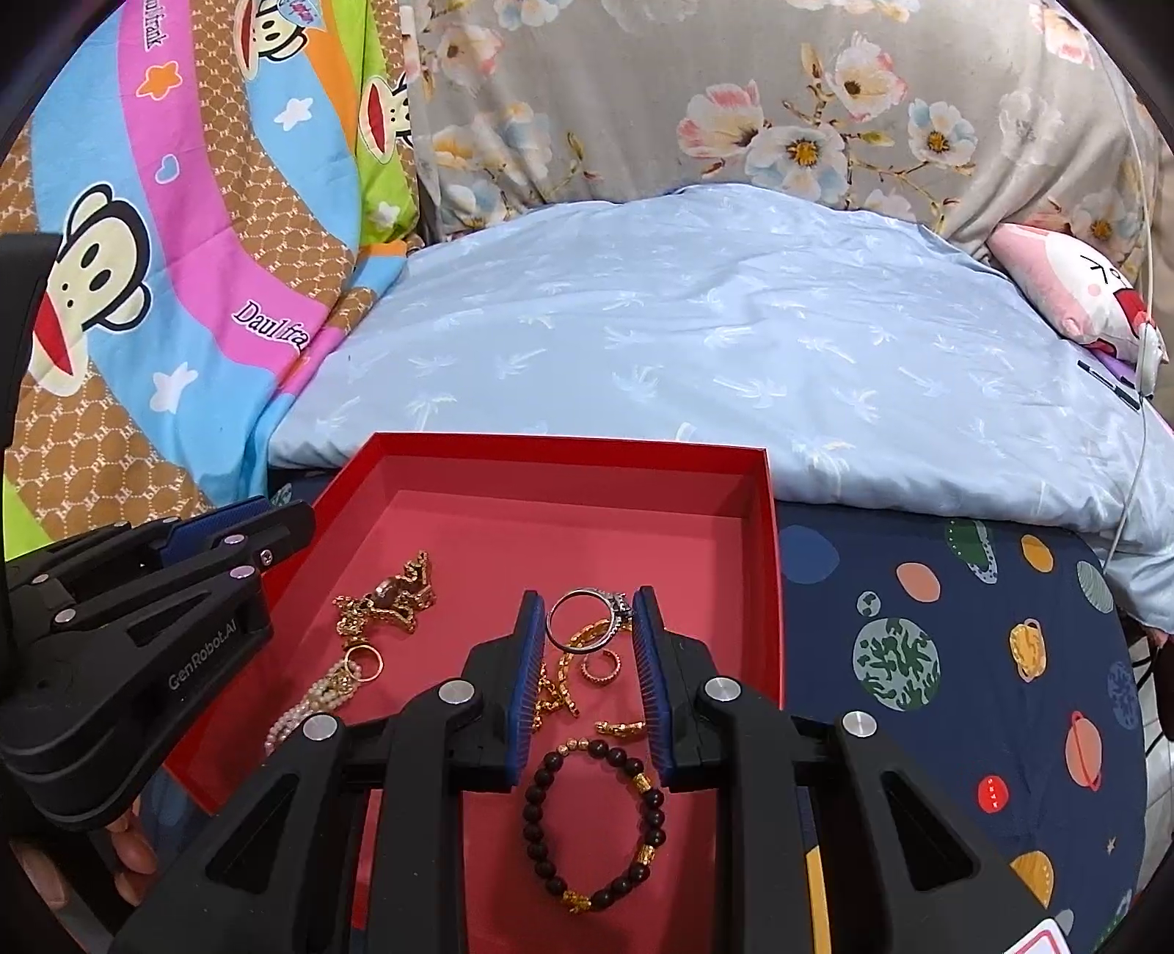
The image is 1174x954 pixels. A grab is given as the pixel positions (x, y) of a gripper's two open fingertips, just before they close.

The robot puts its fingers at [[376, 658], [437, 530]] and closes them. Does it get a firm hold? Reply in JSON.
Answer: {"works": true}

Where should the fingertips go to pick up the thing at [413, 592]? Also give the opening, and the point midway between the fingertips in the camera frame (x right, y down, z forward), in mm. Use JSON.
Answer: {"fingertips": [[393, 561], [434, 638]], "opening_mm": 64, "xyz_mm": [-96, 55, 228]}

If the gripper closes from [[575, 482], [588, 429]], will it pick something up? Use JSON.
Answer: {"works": true}

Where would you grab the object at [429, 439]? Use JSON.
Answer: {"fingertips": [[565, 486], [608, 427]]}

